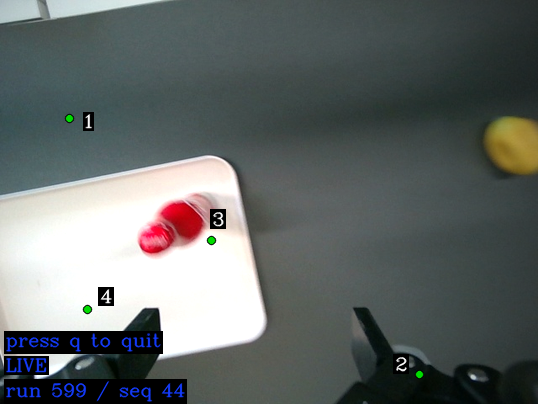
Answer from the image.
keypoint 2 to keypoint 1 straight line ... 48.7 cm.
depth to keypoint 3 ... 44.8 cm.
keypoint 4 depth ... 45.2 cm.
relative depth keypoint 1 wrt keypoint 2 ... 34.0 cm.
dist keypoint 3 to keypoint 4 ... 20.1 cm.
